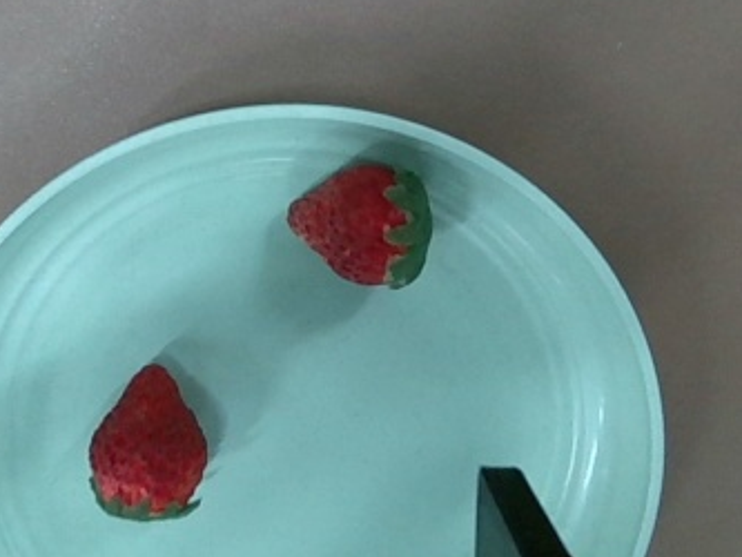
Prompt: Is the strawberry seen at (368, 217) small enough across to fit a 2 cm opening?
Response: Nope

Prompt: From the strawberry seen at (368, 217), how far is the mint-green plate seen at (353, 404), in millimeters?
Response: 63 mm

